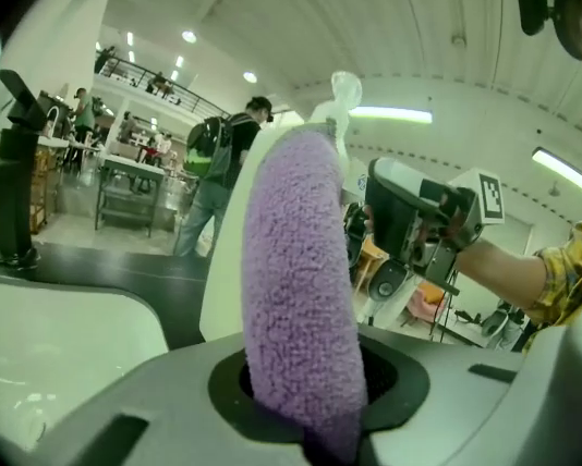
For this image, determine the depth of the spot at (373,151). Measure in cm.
368.5

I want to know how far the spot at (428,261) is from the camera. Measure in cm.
14.4

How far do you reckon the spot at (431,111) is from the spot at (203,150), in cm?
248.5

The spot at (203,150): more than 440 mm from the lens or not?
Yep

